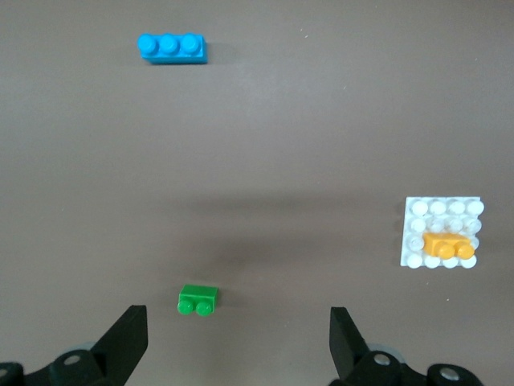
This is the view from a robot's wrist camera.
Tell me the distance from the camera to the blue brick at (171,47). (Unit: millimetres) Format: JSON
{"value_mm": 458}
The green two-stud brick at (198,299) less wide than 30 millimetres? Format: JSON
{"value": false}
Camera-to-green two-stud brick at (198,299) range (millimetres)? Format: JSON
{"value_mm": 542}
